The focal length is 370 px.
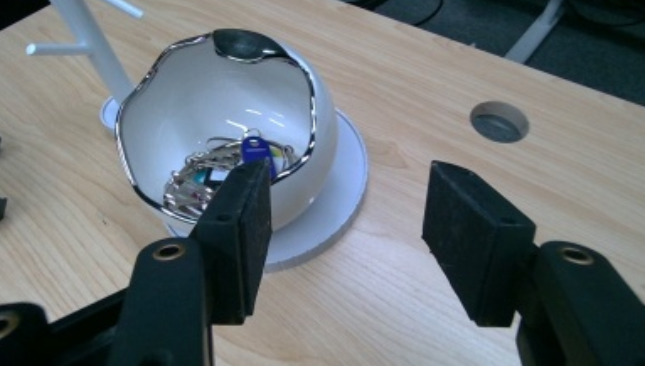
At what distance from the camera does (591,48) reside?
1343 millimetres

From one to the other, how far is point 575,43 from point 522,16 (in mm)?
220

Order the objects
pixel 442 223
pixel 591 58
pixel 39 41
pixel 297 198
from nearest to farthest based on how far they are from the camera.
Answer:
1. pixel 442 223
2. pixel 297 198
3. pixel 39 41
4. pixel 591 58

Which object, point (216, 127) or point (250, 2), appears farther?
point (250, 2)

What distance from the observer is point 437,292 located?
0.244m

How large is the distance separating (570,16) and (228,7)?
156.0 centimetres

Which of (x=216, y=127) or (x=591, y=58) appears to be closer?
(x=216, y=127)

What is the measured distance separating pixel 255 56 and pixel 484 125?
0.223m

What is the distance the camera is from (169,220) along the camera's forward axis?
207 millimetres

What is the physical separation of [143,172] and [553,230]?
0.284 m

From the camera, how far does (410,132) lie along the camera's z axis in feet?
1.049

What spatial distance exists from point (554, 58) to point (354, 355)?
148.1 cm

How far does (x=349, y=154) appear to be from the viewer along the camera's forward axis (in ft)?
0.960

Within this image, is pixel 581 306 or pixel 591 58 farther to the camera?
pixel 591 58

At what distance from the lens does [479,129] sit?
0.324 m

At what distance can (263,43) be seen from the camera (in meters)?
0.209

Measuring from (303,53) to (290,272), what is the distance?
0.782ft

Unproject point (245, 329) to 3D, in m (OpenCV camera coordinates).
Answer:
(-0.050, 0.094, 0.236)

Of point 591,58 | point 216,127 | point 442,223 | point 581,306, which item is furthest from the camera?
point 591,58

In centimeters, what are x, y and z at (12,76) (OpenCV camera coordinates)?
(-33.4, -11.4, 38.7)

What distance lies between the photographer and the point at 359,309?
240 millimetres

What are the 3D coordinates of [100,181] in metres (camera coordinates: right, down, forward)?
(-0.188, -0.001, 0.306)

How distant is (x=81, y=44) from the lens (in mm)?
265
